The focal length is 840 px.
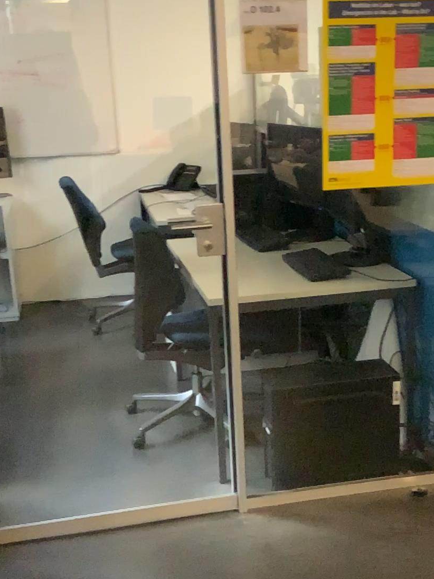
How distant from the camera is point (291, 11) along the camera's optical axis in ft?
8.50

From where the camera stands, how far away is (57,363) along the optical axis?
15.3 ft

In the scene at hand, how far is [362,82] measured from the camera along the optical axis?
269cm

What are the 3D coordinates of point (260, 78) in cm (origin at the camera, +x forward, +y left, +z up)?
(265, -14, 66)

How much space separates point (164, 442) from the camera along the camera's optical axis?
353 centimetres

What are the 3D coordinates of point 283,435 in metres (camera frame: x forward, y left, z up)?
(3.01, -0.24, -0.52)

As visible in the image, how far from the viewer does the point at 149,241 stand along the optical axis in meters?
3.47

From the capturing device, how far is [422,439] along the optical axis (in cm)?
315

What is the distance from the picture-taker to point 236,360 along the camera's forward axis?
291 cm

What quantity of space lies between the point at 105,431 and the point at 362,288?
1340mm

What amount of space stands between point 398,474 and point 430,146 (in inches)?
47.3

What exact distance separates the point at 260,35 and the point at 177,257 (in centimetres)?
96

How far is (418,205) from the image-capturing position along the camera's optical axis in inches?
120

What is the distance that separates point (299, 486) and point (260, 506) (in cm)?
18

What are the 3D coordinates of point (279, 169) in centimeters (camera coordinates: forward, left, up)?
(275, -21, 39)

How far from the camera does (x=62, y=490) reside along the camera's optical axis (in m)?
3.18
